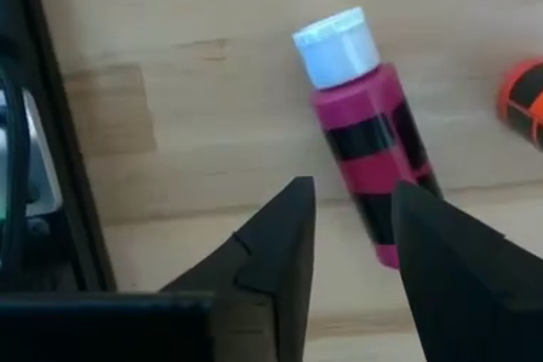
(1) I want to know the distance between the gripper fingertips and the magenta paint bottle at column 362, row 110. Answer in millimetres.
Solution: About 57 millimetres.
